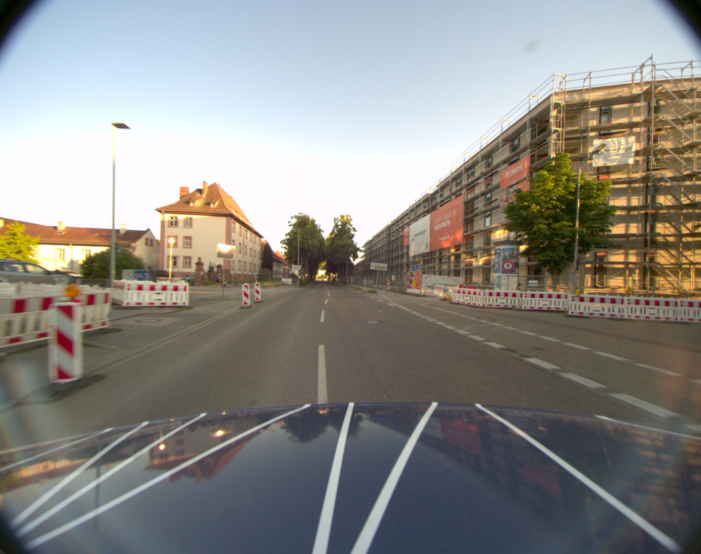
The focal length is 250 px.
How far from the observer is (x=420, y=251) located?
138 feet

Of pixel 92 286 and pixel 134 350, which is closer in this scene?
pixel 134 350

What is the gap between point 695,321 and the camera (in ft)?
35.3

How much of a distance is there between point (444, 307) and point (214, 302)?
14.2 m

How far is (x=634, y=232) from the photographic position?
60.7 ft

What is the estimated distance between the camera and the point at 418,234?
4336cm

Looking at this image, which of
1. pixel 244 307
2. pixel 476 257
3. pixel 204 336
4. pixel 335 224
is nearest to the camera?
pixel 204 336

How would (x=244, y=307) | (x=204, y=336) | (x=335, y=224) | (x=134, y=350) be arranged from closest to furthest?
(x=134, y=350) → (x=204, y=336) → (x=244, y=307) → (x=335, y=224)

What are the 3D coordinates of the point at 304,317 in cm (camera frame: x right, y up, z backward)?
(-200, -157, -1035)

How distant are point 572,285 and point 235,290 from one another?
27.1 metres

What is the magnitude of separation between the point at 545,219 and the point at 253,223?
5663 centimetres

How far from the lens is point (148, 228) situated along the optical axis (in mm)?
42711

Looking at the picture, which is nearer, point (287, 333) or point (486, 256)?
point (287, 333)

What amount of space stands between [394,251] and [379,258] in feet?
55.9

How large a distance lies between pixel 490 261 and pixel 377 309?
1938 cm

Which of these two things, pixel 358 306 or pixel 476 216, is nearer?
pixel 358 306

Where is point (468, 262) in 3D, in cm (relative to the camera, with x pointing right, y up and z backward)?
(1444, 212, -3037)

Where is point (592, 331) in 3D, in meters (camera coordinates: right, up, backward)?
(8.57, -1.85, -8.78)

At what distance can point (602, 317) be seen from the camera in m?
11.4

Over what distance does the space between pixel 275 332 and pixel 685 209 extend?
28.6 m

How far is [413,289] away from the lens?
2307cm

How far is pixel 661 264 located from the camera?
17169mm

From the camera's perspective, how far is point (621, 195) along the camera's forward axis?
18.7 metres
